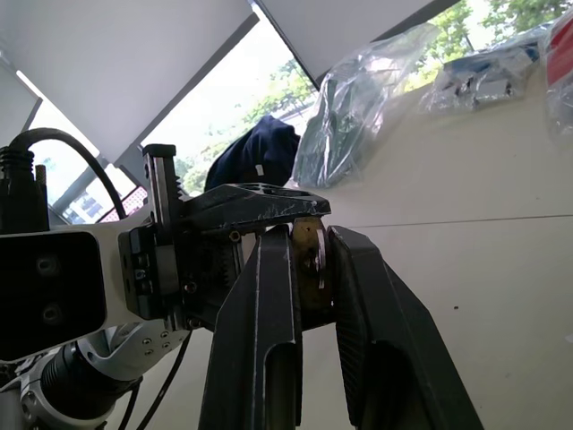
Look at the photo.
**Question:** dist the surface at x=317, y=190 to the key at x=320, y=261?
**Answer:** About 0.486 m, straight-line.

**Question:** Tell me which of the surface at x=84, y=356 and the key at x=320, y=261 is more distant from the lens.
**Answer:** Farther: the surface at x=84, y=356

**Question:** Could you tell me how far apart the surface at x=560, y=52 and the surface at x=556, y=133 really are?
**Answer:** Estimated: 0.080 m.

